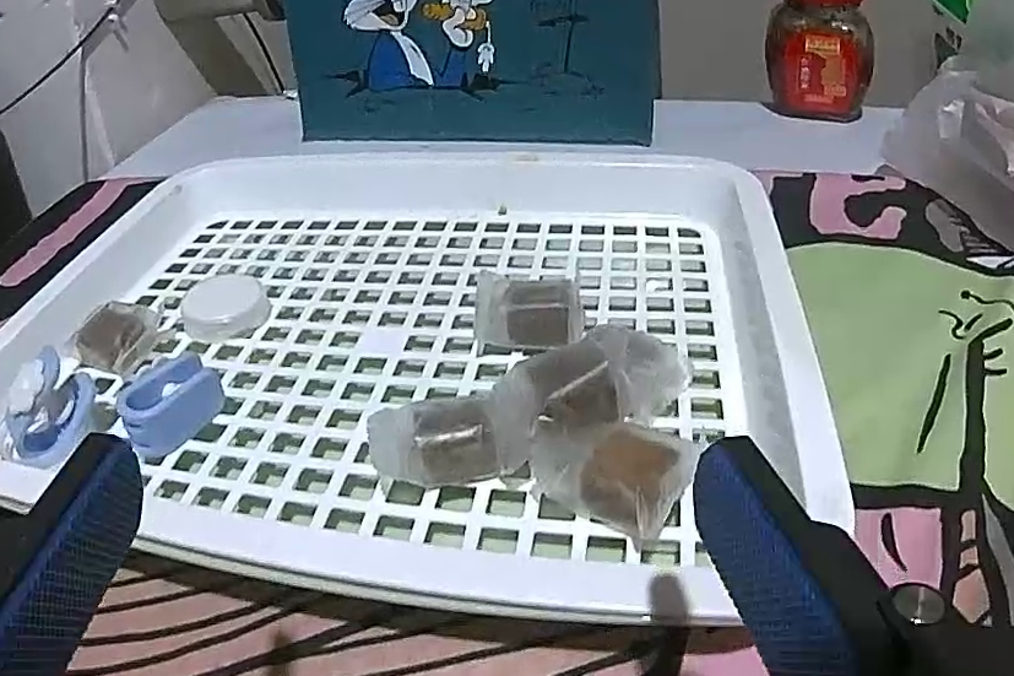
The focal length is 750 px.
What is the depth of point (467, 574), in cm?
16.6
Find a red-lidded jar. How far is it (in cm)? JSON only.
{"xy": [820, 44], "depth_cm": 45.4}
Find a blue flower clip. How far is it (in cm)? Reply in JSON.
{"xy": [42, 406], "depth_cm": 23.7}
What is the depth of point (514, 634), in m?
0.187
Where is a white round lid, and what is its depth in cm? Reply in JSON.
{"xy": [226, 304], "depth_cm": 31.4}
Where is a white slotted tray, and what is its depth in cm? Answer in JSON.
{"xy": [765, 271], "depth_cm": 26.5}
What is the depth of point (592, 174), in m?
0.366
